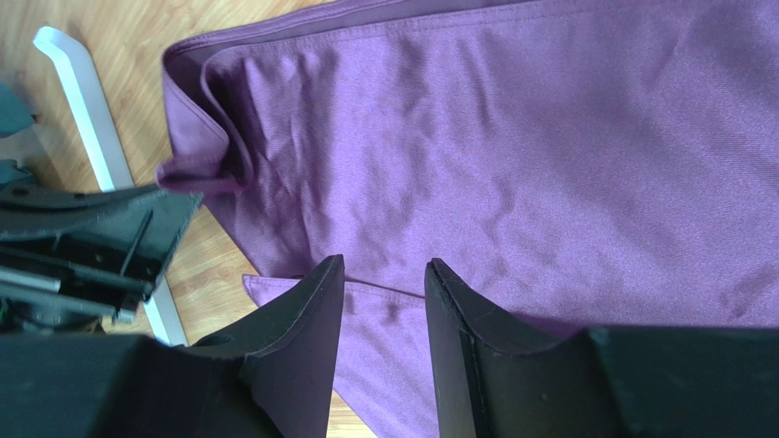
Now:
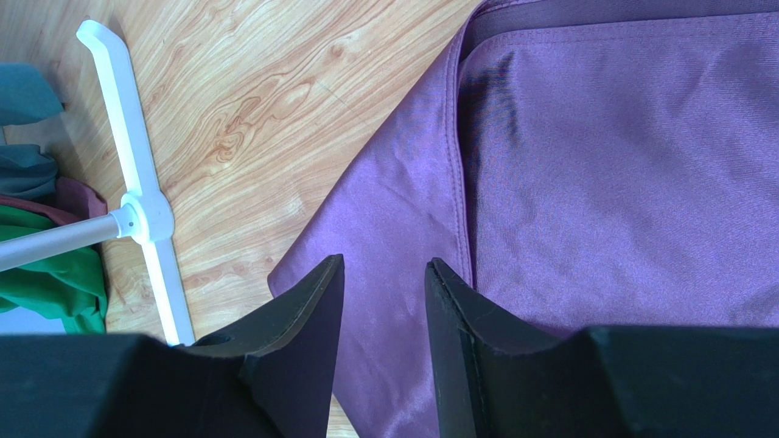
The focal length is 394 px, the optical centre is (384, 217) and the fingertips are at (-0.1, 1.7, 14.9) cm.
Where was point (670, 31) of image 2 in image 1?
out of view
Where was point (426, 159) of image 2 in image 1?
[396, 152]
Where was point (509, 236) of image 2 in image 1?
[489, 227]
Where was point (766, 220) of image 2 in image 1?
[753, 196]
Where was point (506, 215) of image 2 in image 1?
[484, 205]
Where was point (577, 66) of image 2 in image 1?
[544, 43]
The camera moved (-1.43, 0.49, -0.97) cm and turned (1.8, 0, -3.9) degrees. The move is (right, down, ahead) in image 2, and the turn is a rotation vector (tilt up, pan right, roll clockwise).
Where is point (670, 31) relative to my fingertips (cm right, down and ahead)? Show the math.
Match in image 1: out of view, so can't triangulate
Depth ≈ 15.1 cm
Right of the camera ≈ 11.1 cm
Down from the camera ≈ -7.3 cm
Offset = (right, down, depth) − fingertips = (11.1, -7.3, 15.1) − (-0.1, 1.7, 14.9) = (11.2, -9.0, 0.2) cm
Between the fingers? no
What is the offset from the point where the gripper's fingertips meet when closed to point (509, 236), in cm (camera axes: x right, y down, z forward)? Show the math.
Match in image 1: (489, 227)
Lens distortion: small
With the camera's turn undone = (489, 227) rotated by (-1.8, 0, 3.9) degrees = (488, 247)
Parallax in x = 488 − 509 = -21 px
Pixels from centre = 488 − 384 = 104 px
Depth = (focal length × move right − pixels from centre × move ahead) / parallax = (394 × (-1.43) − 104 × (-0.97)) / (-21) = (-563.42 − (-100.88)) / (-21) = -462.54 / (-21) = 22.0 cm
Right of the camera = (x − centre x) × depth / focal length = (509 − 384) × 22.0 / 394 = 7.0 cm
Down from the camera = (y − centre y) × depth / focal length = (236 − 217) × 22.0 / 394 = 1.1 cm
Offset = (right, down, depth) − fingertips = (7.0, 1.1, 22.0) − (-0.1, 1.7, 14.9) = (7.1, -0.6, 7.1) cm
Between the fingers? no
